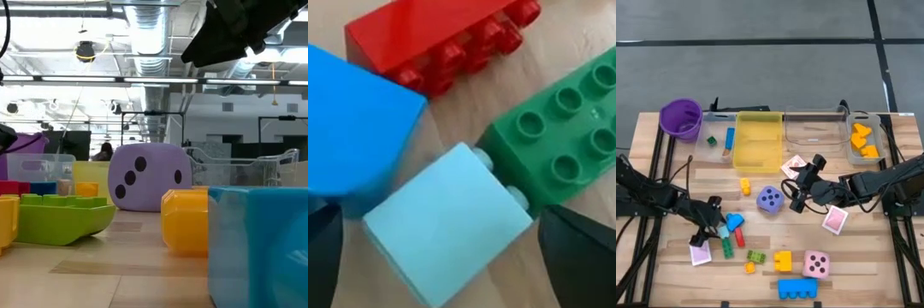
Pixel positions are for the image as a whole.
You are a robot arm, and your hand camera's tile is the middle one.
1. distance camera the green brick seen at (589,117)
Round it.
Approximately 12 centimetres.
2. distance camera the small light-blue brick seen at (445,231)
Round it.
Approximately 11 centimetres.
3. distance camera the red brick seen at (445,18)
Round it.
Approximately 12 centimetres.
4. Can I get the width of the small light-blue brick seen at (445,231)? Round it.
Approximately 4 centimetres.
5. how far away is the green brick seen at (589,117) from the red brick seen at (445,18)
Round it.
Approximately 5 centimetres.
